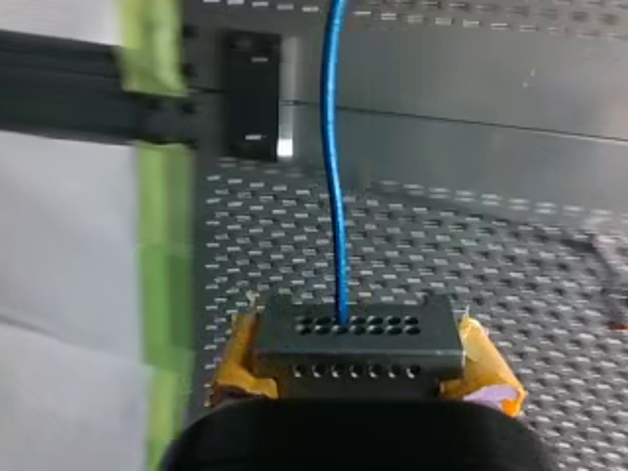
Q: Compute the norm of the vector from the surface at x=515, y=201 to the surface at x=479, y=150. Report lengths in centimetres. Number only.
A: 4.8
Q: what is distance of the surface at x=536, y=108 to the camera
Report lengths in centimetres. Number only.
A: 42.6
Q: How far away from the viewer does the surface at x=479, y=150 sit (centimetres)? Number only.
A: 44.4
Q: Tell me if the surface at x=515, y=201 is nearer to the camera than 100 cm. Yes or no?
A: yes
Q: Is the separation between the surface at x=579, y=285 and the camera under 84 cm? Yes or no?
A: yes
Q: How far does the camera sit from the surface at x=157, y=69 (centimetres)? Number only.
A: 49.6
Q: For this image, determine the depth of the surface at x=244, y=55. Report lengths in centimetres. Number only.
A: 47.1
Q: Report the depth value at the surface at x=303, y=83. Report lengths in centimetres. Number only.
A: 46.9
